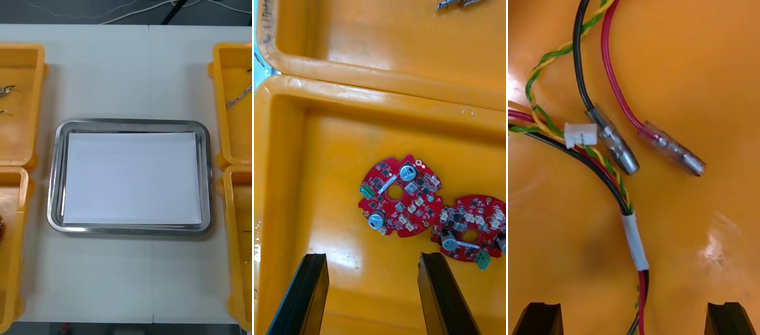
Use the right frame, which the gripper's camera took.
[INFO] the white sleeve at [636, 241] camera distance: 10.9 cm
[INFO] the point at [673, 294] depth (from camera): 12.7 cm
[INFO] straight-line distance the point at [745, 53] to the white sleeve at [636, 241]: 6.7 cm
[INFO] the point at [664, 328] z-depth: 13.7 cm
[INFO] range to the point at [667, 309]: 13.1 cm
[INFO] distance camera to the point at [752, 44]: 8.3 cm
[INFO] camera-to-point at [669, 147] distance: 9.4 cm
